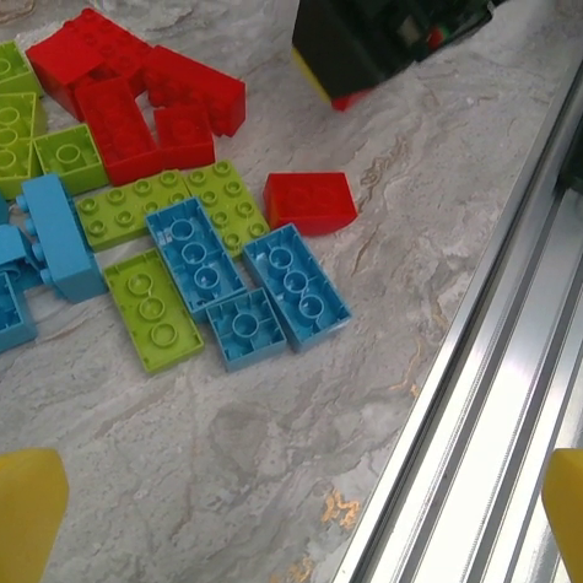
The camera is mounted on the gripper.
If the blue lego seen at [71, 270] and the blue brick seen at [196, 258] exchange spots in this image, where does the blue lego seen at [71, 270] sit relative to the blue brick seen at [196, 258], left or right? Right.
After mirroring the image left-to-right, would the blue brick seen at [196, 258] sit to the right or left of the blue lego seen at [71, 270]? Left.
